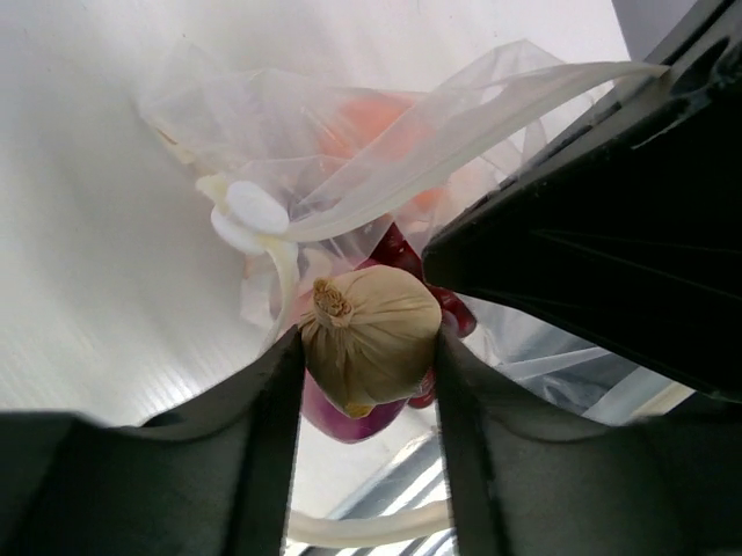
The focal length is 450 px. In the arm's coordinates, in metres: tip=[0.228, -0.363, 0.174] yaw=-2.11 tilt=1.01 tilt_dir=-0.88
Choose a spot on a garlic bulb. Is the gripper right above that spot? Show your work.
Garlic bulb: pixel (371, 330)
Where the gripper would land: (365, 328)
Gap right in the picture ≈ -0.008 m
Gap up in the picture ≈ 0.001 m
Picture right, in the arm's axes = (cos(yaw), sin(yaw)) = (cos(-2.11), sin(-2.11)) = (-0.513, -0.858)
Picture up, in the arm's axes = (-sin(yaw), cos(yaw)) = (0.858, -0.513)
Move = gap right × picture right + gap up × picture up = -0.008 × (-0.513, -0.858) + 0.001 × (0.858, -0.513) = (0.005, 0.006) m
Goal = tip + move = (0.228, -0.363) + (0.005, 0.006) = (0.233, -0.357) m
Distance to move = √(0.005² + 0.006²) = 0.008 m
Lined up (within 0.02 m)? 0.008 < 0.02, so yes
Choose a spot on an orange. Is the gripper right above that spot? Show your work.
Orange: pixel (377, 122)
Where the gripper would land: (365, 328)
Gap right in the picture ≈ 0.091 m
Gap up in the picture ≈ 0.137 m
Picture right, in the arm's axes = (cos(yaw), sin(yaw)) = (cos(-2.11), sin(-2.11)) = (-0.513, -0.858)
Picture up, in the arm's axes = (-sin(yaw), cos(yaw)) = (0.858, -0.513)
Move = gap right × picture right + gap up × picture up = 0.091 × (-0.513, -0.858) + 0.137 × (0.858, -0.513) = (0.071, -0.148) m
Goal = tip + move = (0.228, -0.363) + (0.071, -0.148) = (0.299, -0.511) m
Distance to move = √(0.071² + (-0.148)²) = 0.164 m
Lined up (within 0.02 m)? 0.164 ≥ 0.02, so no
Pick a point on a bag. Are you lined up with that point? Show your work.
Bag: pixel (290, 104)
Where the gripper would land: (365, 328)
Gap right in the picture ≈ 0.026 m, ignoring height (the point only appears left of the landing spot because of the viewpoint)
Gap up in the picture ≈ 0.138 m
Picture right, in the arm's axes = (cos(yaw), sin(yaw)) = (cos(-2.11), sin(-2.11)) = (-0.513, -0.858)
Picture up, in the arm's axes = (-sin(yaw), cos(yaw)) = (0.858, -0.513)
Move = gap right × picture right + gap up × picture up = 0.026 × (-0.513, -0.858) + 0.138 × (0.858, -0.513) = (0.105, -0.093) m
Goal = tip + move = (0.228, -0.363) + (0.105, -0.093) = (0.333, -0.456) m
Distance to move = √(0.105² + (-0.093)²) = 0.140 m
Lined up (within 0.02 m)? 0.140 ≥ 0.02, so no
